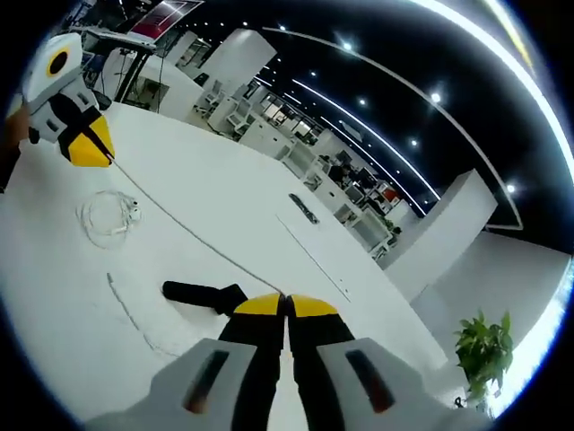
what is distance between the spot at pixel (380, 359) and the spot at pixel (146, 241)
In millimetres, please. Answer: 243mm
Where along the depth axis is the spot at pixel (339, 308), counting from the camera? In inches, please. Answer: 15.4in
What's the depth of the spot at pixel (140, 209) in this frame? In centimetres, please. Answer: 20.4cm
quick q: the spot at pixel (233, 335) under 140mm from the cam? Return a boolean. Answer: true
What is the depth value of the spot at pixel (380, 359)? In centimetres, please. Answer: 4.6cm
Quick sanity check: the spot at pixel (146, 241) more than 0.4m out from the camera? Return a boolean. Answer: false
